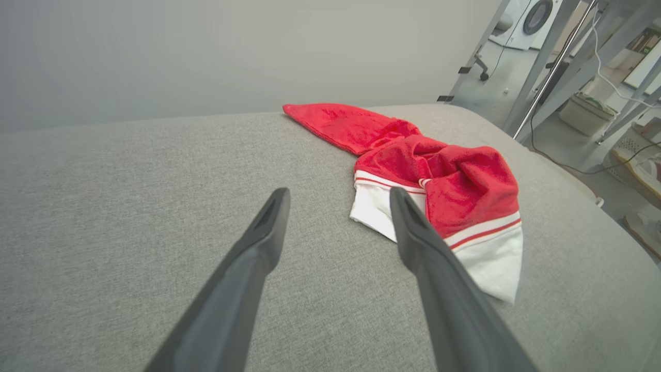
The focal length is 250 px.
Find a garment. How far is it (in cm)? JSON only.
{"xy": [457, 181], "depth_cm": 24.7}
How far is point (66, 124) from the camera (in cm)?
47.2
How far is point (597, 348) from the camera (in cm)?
22.9
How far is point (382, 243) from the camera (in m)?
0.245
